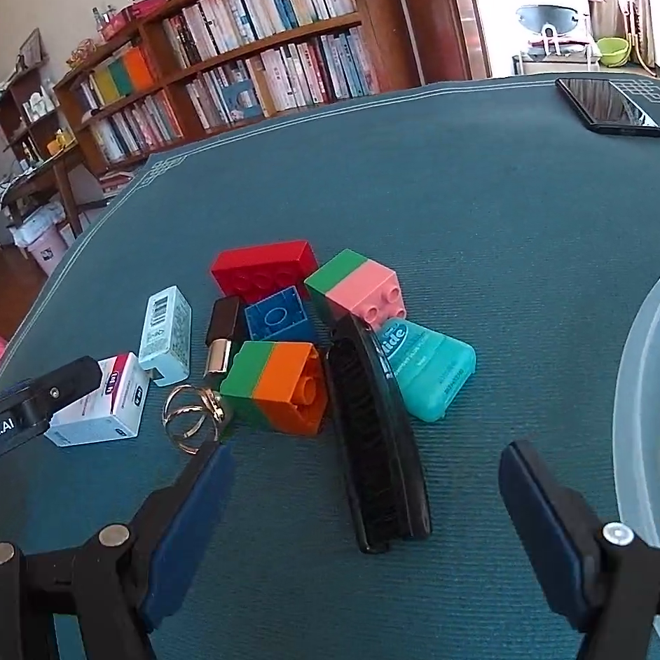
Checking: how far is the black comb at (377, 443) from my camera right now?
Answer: About 6.2 inches
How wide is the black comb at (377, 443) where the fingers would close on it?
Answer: About 1.1 inches
